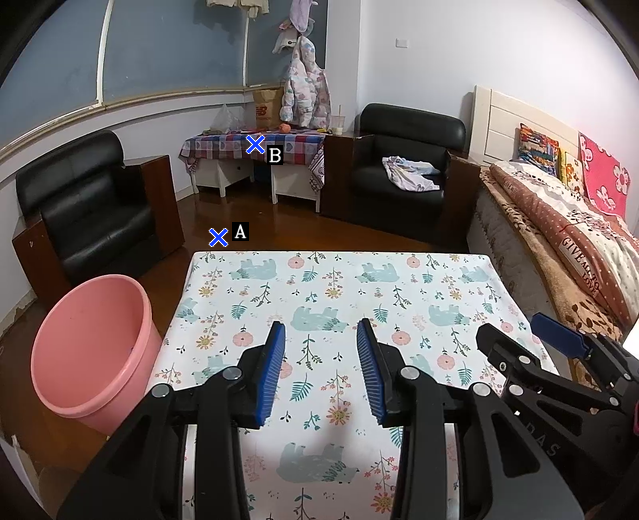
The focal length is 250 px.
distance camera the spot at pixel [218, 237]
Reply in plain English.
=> 1.40m, roughly.
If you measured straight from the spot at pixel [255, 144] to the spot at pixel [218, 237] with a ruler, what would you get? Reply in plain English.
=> About 0.71m.
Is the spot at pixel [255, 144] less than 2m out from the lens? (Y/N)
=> Y
